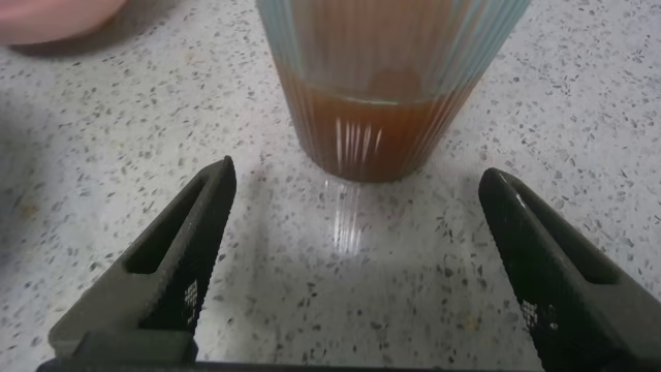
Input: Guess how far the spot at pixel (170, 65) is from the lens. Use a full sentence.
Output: From the lens, the spot at pixel (170, 65) is about 7.3 inches away.
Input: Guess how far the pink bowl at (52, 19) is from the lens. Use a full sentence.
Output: From the lens, the pink bowl at (52, 19) is about 6.2 inches away.
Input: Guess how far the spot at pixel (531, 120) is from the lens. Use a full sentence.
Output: From the lens, the spot at pixel (531, 120) is about 6.5 inches away.
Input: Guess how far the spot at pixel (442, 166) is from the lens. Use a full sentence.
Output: From the lens, the spot at pixel (442, 166) is about 6.1 inches away.
